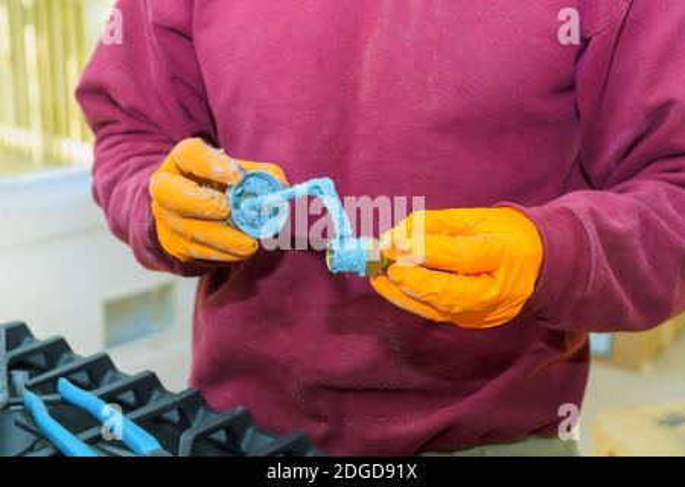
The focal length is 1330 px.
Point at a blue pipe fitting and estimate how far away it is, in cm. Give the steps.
Location: (253, 210)
Opposite edges: (248, 172), (264, 238)
Apparent size = sqrt((264 - 248)^2 + (238 - 172)^2) = 68 px
Actual size ≈ 5.6 cm
Distance from the camera = focal length * actual size / apparent size = 1330 * 5.6 / 68 = 109.5 cm
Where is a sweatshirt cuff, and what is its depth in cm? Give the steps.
Location: (557, 265)
Opposite edges: (556, 206), (559, 327)
Apparent size = sqrt((559 - 556)^2 + (327 - 206)^2) = 121 px
Actual size ≈ 9.5 cm
Distance from the camera = focal length * actual size / apparent size = 1330 * 9.5 / 121 = 104.4 cm
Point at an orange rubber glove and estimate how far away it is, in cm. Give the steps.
Location: (461, 265)
Opposite edges: (372, 280), (541, 259)
Apparent size = sqrt((541 - 372)^2 + (280 - 259)^2) = 170 px
Actual size ≈ 13.0 cm
Distance from the camera = focal length * actual size / apparent size = 1330 * 13.0 / 170 = 101.7 cm
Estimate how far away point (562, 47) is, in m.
1.129
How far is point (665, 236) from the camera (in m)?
1.085
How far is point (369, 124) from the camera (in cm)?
116.4
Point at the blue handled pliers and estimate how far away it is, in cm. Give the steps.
Location: (98, 413)
Opposite edges: (25, 404), (169, 454)
Apparent size = sqrt((169 - 25)^2 + (454 - 404)^2) = 152 px
Actual size ≈ 11.5 cm
Distance from the camera = focal length * actual size / apparent size = 1330 * 11.5 / 152 = 100.6 cm
